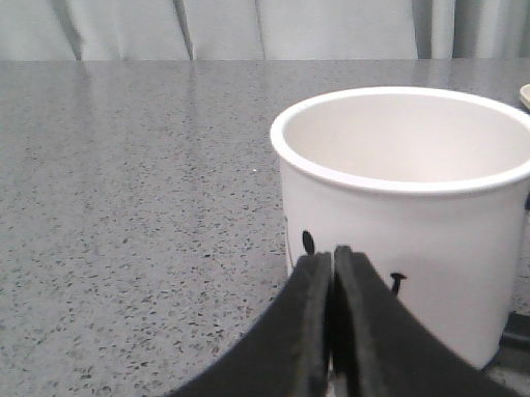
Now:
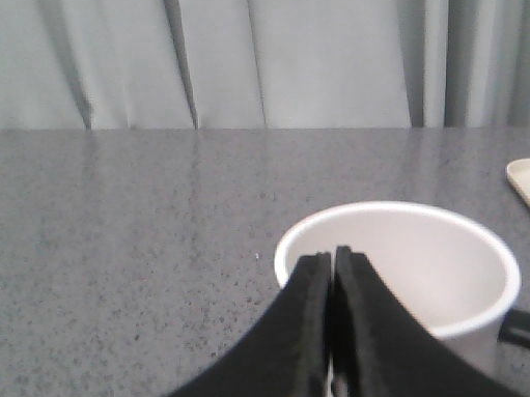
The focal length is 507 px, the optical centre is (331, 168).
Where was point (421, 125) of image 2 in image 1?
[428, 57]
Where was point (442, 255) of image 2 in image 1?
[458, 137]
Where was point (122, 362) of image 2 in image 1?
[110, 262]
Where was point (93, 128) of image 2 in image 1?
[84, 59]
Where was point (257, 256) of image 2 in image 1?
[255, 170]
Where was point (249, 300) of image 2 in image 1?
[246, 207]
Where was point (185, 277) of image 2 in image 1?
[178, 188]
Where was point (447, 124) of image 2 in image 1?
[456, 56]
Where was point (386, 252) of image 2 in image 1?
[395, 138]
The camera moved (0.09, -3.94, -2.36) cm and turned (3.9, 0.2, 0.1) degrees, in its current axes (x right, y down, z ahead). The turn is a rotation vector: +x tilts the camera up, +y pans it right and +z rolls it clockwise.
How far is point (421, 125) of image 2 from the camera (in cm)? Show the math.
Match in image 1: (428, 57)
Lens distortion: small
With the camera's turn undone = (428, 57) rotated by (-3.9, -0.2, -0.1) degrees = (425, 93)
Disparity in y = 93 − 125 = -32 px
Pixels from centre = 93 − 168 = -75 px
Depth = (focal length × move down − pixels from centre × move ahead) ÷ disparity = (507 × (-3.94) − (-75) × (-2.36)) ÷ (-32) = (-1997.58 − 177) ÷ (-32) = -2174.58 ÷ (-32) = 68.0 cm
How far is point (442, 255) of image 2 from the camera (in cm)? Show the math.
Match in image 1: (458, 137)
Lens distortion: small
With the camera's turn undone = (458, 137) rotated by (-3.9, -0.2, -0.1) degrees = (456, 171)
Disparity in y = 171 − 255 = -84 px
Pixels from centre = 171 − 168 = 3 px
Depth = (focal length × move down − pixels from centre × move ahead) ÷ disparity = (507 × (-3.94) − 3 × (-2.36)) ÷ (-84) = (-1997.58 − (-7.08)) ÷ (-84) = -1990.5 ÷ (-84) = 23.7 cm
